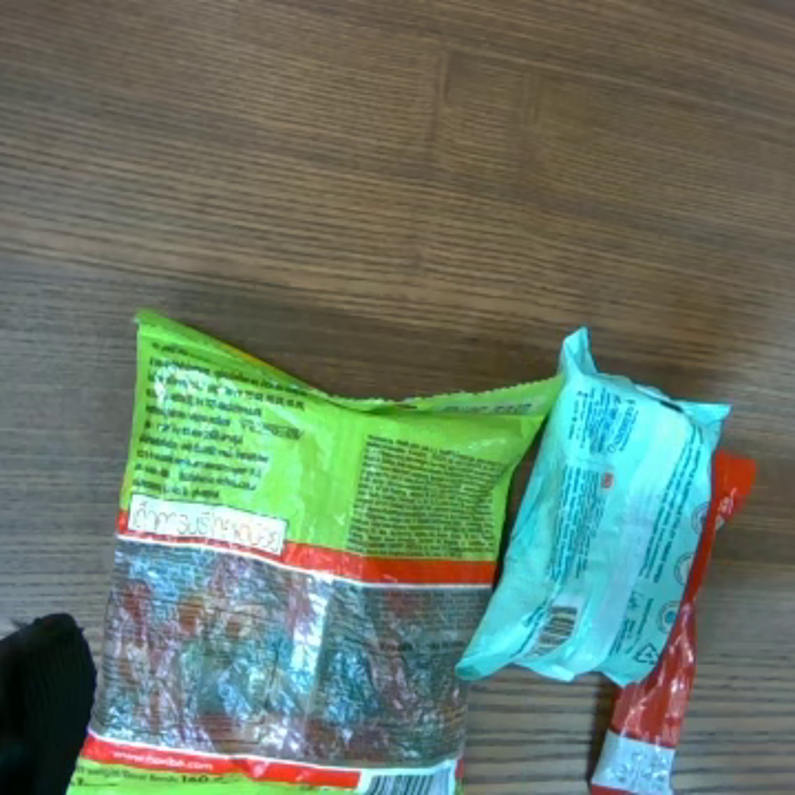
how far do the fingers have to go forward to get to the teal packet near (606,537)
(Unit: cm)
That'd be 13.3 centimetres.
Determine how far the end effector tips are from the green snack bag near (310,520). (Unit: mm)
Looks like 142 millimetres.
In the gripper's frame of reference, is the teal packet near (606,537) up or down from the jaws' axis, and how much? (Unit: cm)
The gripper's vertical error to the teal packet near (606,537), expressed in its own frame, is 8.1 centimetres down.
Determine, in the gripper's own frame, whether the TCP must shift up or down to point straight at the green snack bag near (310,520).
Go down.
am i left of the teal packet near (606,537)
yes
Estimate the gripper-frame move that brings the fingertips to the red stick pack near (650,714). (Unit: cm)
Move 7.8 centimetres right, 16.4 centimetres down and 12.9 centimetres forward.
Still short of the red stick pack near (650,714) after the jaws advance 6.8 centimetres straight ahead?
yes
